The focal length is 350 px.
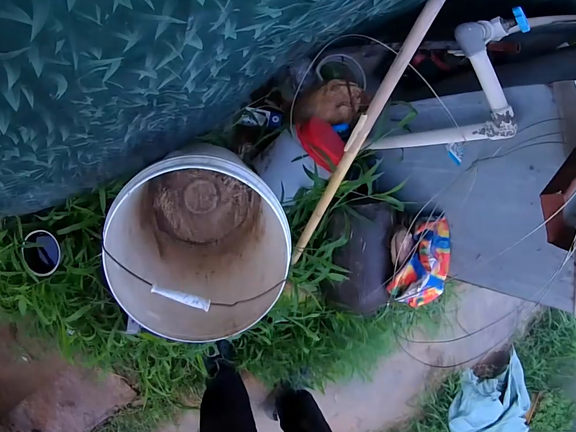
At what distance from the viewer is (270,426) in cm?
108.2

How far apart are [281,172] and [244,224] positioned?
0.163 meters

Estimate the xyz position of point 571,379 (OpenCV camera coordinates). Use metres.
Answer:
(1.662, 0.983, 1.396)

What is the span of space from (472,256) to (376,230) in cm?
26.2

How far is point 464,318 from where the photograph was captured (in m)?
1.381

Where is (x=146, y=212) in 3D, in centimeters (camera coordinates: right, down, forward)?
(-33.1, -1.1, 76.5)

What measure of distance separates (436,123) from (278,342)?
2.351 ft

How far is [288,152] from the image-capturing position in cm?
79.9

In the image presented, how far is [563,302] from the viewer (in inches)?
23.05

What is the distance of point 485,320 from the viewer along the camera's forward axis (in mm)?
1446

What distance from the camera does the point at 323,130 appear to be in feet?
2.607

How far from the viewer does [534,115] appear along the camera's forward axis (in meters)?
0.469

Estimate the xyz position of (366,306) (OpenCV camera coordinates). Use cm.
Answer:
(21.8, 25.6, 94.2)

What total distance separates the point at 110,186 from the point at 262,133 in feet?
1.307

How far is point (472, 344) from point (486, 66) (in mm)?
1439

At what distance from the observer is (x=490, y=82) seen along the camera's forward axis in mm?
474

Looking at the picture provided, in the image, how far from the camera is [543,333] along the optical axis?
1.567m

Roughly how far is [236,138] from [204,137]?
0.137 m
